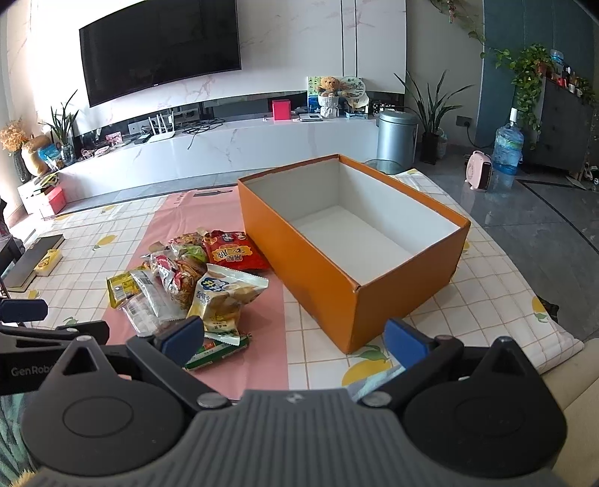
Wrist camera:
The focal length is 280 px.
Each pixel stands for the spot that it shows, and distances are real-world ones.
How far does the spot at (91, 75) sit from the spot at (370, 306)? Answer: 227.8 cm
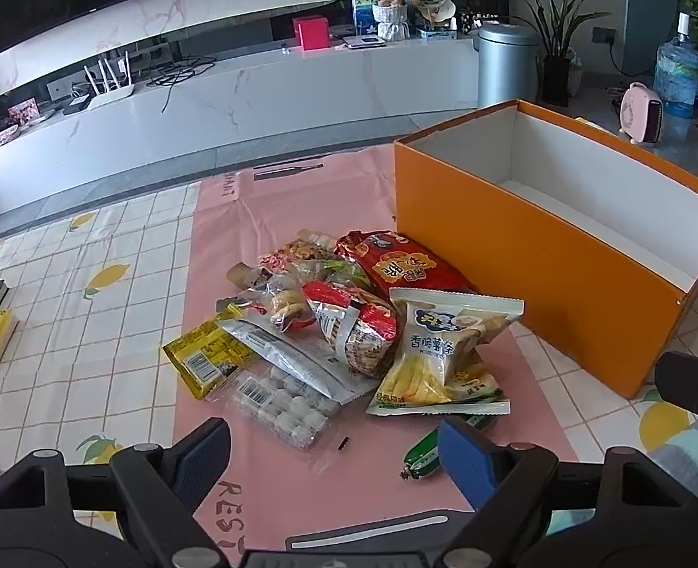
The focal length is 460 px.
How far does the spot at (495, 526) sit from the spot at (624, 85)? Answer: 276.8 cm
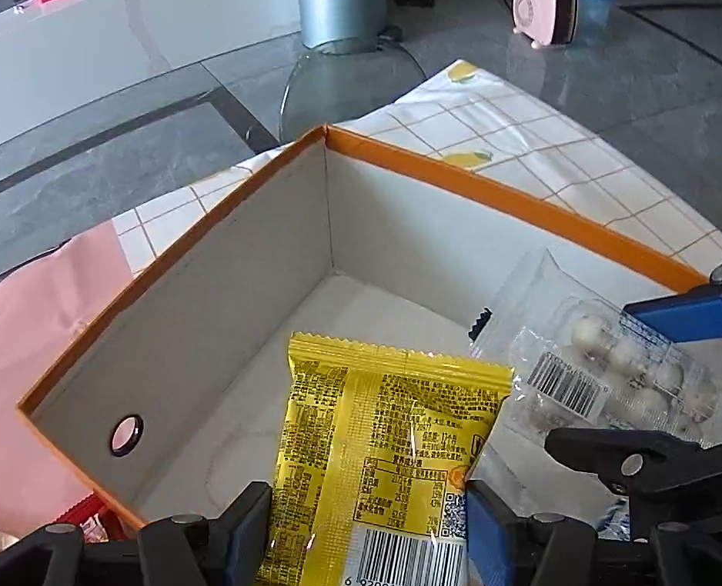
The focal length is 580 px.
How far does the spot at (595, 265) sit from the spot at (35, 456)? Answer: 32.6 cm
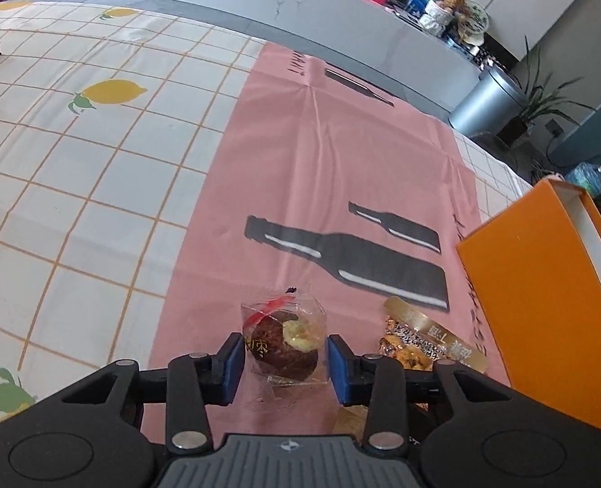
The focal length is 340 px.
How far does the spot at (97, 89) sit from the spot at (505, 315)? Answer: 40.5 cm
